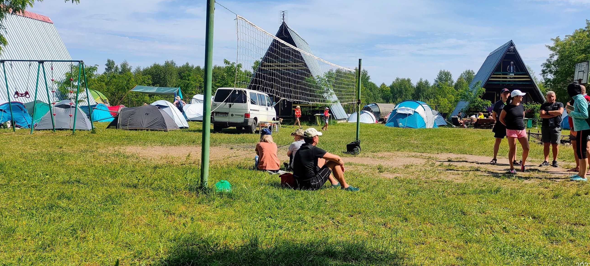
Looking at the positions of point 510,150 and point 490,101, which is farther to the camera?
point 490,101

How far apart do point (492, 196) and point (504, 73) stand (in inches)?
1367

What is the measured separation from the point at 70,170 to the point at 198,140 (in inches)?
257

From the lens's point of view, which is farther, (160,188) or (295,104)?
(295,104)

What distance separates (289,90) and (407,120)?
806cm

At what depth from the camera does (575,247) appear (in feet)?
12.0

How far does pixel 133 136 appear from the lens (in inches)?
549

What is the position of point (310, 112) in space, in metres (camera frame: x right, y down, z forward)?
(1.11, -1.45, 30.01)

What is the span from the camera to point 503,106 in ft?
28.6

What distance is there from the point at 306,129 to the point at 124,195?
2.57 metres

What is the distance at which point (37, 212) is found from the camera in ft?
14.4

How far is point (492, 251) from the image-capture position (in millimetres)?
3508

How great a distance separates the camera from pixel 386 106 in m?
59.6

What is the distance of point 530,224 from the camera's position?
14.4 ft

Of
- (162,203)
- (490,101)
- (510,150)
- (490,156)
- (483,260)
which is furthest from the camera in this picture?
(490,101)

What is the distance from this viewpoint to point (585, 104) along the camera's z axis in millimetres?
6861

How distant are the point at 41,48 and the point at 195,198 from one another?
28455mm

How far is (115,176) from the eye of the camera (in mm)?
6556

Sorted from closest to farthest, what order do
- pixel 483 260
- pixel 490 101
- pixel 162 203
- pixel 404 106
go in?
1. pixel 483 260
2. pixel 162 203
3. pixel 404 106
4. pixel 490 101

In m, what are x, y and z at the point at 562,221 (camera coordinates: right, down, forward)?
(2.88, 0.95, 4.49)

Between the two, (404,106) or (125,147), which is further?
(404,106)

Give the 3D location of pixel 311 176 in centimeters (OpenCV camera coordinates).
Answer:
(23, 61, 586)

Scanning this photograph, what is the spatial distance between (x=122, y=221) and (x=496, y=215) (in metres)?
3.97
